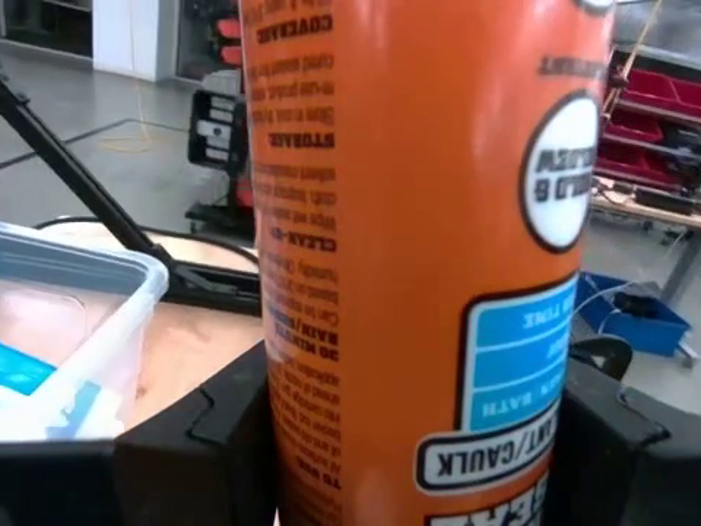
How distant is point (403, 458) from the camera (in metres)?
0.061

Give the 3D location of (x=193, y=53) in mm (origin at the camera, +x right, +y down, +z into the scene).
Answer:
(-1667, -2226, 4980)

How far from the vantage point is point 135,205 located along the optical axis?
251.6cm

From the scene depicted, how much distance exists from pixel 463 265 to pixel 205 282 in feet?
1.750

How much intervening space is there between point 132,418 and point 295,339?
37.9 centimetres

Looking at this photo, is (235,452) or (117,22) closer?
(235,452)

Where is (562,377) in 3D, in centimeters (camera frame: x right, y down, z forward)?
(3.2, 1.7, 7.0)

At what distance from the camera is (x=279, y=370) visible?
70 mm

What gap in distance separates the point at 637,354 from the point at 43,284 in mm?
2749

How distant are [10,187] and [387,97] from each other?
10.644 ft

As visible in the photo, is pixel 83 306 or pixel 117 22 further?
pixel 117 22

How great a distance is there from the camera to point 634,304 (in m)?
2.614

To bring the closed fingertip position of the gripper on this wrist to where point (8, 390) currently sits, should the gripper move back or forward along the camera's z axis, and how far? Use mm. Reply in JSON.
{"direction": "forward", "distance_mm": 193}

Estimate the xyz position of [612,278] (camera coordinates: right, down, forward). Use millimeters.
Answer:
(1556, 91, 2785)

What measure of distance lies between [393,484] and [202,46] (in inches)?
222.81

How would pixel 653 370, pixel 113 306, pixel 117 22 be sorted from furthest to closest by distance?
pixel 117 22 > pixel 653 370 > pixel 113 306

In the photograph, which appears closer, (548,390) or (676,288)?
(548,390)

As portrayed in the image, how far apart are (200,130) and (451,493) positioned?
0.351m

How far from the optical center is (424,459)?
0.061 meters

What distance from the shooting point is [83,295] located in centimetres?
33.6

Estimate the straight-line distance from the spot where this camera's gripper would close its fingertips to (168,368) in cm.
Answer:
39.1

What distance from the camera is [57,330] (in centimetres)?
35.1

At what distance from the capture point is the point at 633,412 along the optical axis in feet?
0.212

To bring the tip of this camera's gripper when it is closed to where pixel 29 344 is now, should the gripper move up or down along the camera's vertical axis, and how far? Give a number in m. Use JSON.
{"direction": "down", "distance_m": 0.043}

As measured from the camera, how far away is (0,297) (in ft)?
1.140

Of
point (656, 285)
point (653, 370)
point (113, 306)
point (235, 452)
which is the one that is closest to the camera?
point (235, 452)

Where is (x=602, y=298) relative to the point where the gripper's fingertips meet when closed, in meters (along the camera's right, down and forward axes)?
(1.361, 0.175, 2.443)
